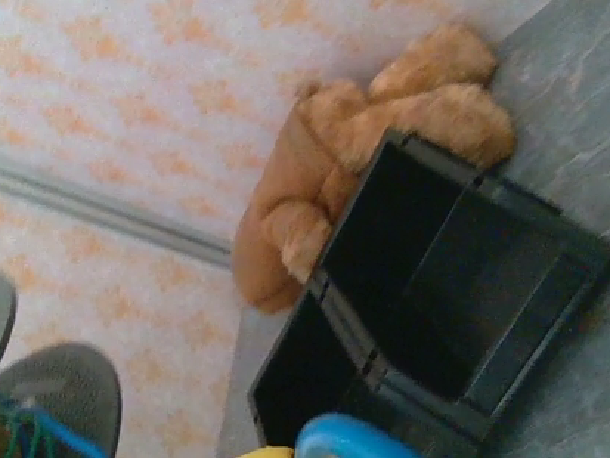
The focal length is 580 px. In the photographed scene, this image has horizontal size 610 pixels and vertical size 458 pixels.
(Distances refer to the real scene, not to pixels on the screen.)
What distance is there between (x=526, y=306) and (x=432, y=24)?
0.272 metres

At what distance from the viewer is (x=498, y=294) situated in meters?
0.368

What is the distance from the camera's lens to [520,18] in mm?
450

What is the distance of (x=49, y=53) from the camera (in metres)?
0.560

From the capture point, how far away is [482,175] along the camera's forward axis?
30.1cm

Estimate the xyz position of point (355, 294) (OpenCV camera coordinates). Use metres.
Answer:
(0.035, 0.046, 0.399)

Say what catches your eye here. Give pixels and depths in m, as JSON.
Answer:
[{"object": "orange plush toy", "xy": [368, 133], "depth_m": 0.434}, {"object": "bin", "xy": [442, 297], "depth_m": 0.415}]

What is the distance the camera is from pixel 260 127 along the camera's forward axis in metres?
0.614

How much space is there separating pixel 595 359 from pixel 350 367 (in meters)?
0.214

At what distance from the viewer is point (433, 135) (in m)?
0.399

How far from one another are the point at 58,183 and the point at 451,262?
1.808 ft

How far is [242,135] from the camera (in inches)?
24.84

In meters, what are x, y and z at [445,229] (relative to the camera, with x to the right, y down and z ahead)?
(0.106, 0.001, 0.439)

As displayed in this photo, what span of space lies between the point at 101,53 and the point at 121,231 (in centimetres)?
30.4

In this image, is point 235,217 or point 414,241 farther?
point 235,217

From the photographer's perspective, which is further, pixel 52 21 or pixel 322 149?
pixel 52 21

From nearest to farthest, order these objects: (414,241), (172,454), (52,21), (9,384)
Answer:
(9,384) < (414,241) < (52,21) < (172,454)

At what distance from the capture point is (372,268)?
1.443 feet
